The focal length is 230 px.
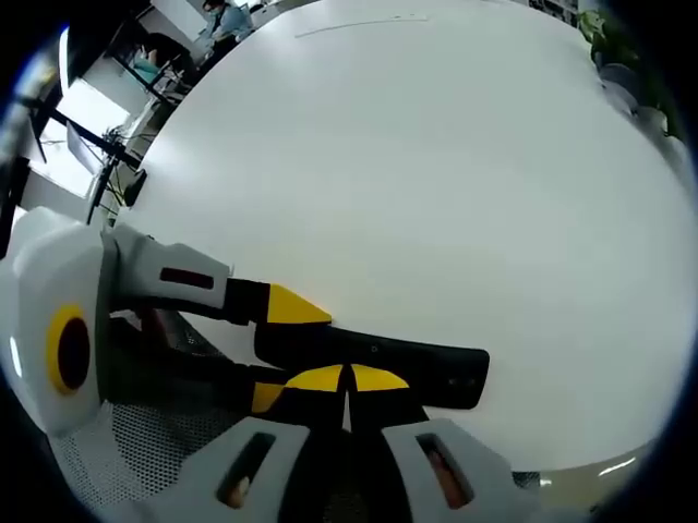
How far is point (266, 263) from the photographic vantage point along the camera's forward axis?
18.0 centimetres

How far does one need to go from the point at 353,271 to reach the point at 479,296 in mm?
85

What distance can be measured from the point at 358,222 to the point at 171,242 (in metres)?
0.258

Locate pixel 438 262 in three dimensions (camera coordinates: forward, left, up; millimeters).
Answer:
(139, -59, 0)

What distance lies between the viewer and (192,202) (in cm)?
24.8

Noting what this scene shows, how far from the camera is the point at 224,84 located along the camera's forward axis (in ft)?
1.202

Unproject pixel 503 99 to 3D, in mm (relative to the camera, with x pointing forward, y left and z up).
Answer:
(148, -158, 165)

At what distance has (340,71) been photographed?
0.226 meters

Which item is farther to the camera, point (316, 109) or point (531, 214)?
point (316, 109)

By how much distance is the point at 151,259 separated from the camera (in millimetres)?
74

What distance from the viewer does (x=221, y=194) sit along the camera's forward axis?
0.741 ft

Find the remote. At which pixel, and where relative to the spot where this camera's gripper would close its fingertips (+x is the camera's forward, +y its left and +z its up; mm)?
(442, 371), offset (-10, -45, -10)

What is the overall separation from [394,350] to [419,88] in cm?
24.2

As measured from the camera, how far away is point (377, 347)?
0.133 m

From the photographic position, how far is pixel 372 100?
0.192 m

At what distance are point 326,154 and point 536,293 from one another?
0.200m

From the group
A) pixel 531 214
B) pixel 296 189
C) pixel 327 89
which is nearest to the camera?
pixel 531 214

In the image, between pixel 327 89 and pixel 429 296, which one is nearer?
pixel 429 296
